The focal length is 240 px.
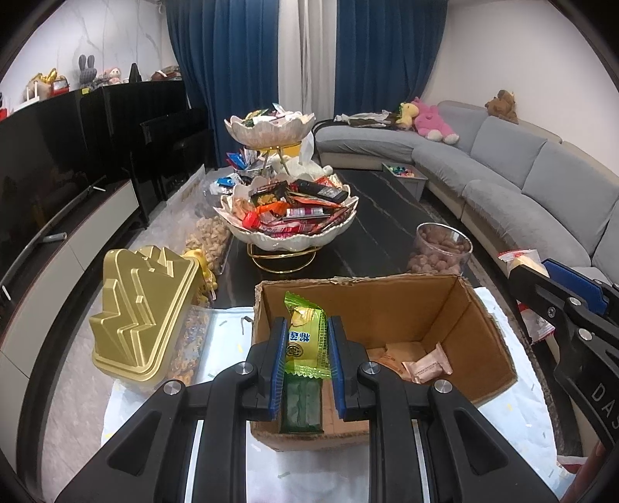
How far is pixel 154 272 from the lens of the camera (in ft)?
0.828

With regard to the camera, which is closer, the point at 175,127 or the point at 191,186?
the point at 191,186

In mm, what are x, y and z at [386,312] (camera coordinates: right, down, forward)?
(94, 58, 269)

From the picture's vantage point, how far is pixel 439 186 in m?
1.305

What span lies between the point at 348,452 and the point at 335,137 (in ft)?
5.968

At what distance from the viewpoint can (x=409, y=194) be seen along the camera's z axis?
2.541 feet

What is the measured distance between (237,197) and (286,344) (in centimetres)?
40.9

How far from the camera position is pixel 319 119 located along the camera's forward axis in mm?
2153

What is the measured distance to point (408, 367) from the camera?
279 mm

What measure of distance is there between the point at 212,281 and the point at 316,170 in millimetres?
455

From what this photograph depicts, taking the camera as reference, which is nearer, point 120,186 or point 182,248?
point 182,248

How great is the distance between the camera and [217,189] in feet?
2.043

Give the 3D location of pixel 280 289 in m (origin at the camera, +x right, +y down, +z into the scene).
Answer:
(-0.026, 0.026, 0.234)

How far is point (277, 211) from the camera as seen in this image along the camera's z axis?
1.385ft

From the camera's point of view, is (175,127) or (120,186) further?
(175,127)

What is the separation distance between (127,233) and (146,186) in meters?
0.414

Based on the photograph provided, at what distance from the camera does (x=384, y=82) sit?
1879 mm

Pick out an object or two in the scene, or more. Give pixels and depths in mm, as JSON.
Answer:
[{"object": "open brown cardboard box", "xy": [387, 306], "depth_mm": 261}, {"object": "dark marbled tabletop", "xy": [387, 232], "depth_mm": 577}, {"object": "glossy green packet", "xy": [305, 337], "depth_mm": 111}]
